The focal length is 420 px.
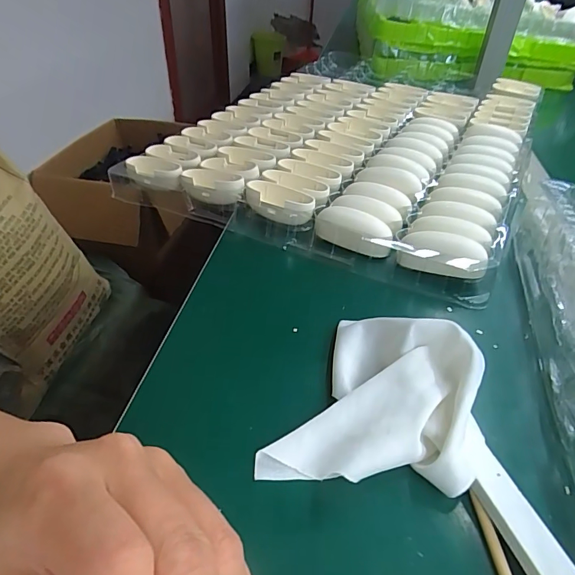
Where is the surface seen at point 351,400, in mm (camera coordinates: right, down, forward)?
(36, 64, 241)

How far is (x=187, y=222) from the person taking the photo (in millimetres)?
1149

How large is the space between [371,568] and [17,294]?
2.665ft

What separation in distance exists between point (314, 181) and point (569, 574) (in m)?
0.338

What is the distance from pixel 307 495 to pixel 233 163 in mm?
348

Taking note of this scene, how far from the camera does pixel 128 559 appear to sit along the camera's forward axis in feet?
0.306

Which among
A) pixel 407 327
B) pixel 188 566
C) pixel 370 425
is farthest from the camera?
pixel 407 327

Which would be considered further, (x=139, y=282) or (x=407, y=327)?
(x=139, y=282)

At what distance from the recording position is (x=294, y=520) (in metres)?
0.203

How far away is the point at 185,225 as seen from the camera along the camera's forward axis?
3.770ft

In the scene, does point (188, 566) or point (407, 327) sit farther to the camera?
point (407, 327)

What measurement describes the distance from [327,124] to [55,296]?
0.660 metres

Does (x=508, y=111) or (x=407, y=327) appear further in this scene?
(x=508, y=111)

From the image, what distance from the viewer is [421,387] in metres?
0.234

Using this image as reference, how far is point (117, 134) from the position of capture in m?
1.542

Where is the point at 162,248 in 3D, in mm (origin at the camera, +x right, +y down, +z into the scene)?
(-354, -111, 1201)

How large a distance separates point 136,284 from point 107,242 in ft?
0.457

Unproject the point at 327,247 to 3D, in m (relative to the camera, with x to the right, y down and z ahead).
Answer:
(0.036, -0.036, 0.375)

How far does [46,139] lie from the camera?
1.611 metres

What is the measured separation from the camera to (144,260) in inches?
46.82

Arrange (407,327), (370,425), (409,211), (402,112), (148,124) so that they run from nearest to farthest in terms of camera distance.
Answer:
(370,425), (407,327), (409,211), (402,112), (148,124)

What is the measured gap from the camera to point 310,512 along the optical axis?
0.206 meters

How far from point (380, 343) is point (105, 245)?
1.070 meters
